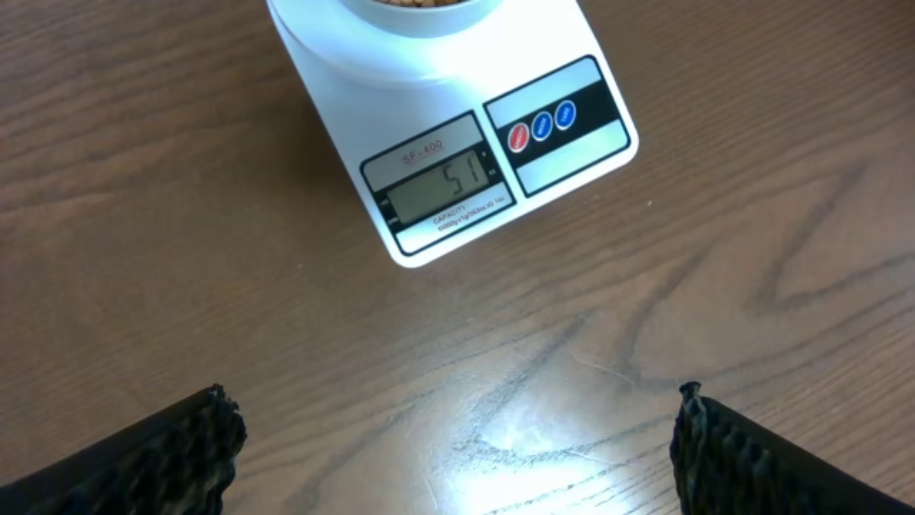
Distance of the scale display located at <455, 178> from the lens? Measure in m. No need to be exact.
approx. 0.25 m
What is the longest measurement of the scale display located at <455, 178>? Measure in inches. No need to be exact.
approx. 2 in
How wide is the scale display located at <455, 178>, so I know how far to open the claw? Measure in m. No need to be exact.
approx. 0.02 m
